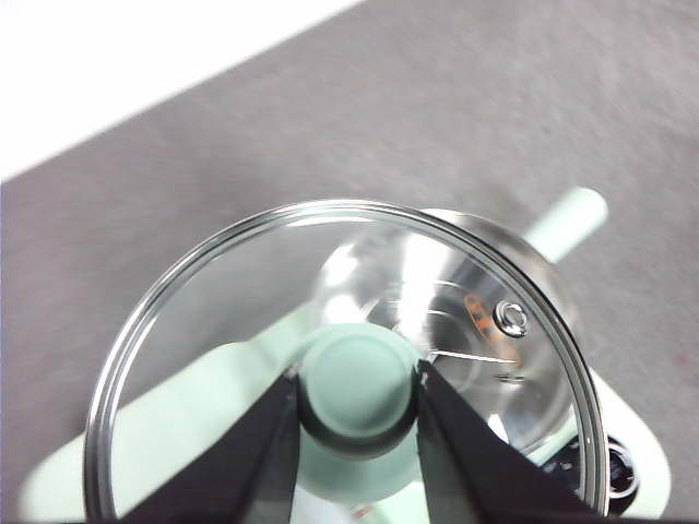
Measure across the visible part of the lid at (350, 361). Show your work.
Physical span ≈ 15.1 cm
Edges: (107, 359), (583, 363)
Span in pixels = √((583 - 107)² + (363 - 359)²) = 476 px
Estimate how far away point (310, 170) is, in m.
0.505
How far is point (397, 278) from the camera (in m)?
0.189
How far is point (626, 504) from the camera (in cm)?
31.1
